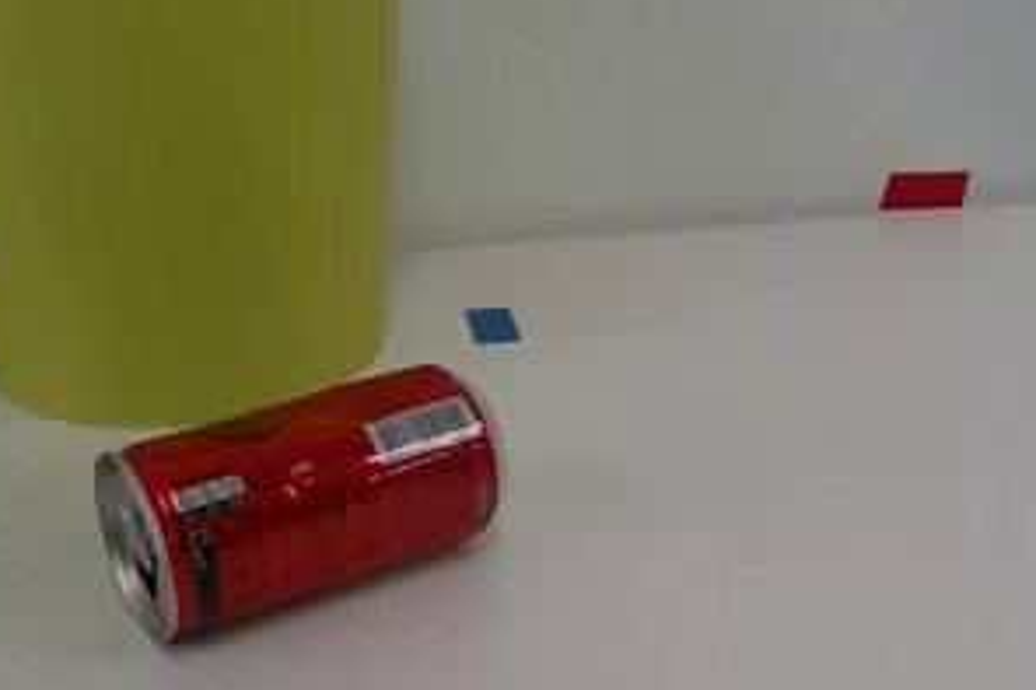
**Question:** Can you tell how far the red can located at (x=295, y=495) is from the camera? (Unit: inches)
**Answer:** around 14.1 in

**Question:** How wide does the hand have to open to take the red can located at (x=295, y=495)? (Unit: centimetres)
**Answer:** around 5.4 cm

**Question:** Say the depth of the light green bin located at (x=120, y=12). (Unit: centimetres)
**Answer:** around 41.4 cm

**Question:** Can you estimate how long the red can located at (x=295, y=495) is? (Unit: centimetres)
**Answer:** around 11.3 cm

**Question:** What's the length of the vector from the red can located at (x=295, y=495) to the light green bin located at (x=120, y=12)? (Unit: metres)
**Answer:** around 0.169 m

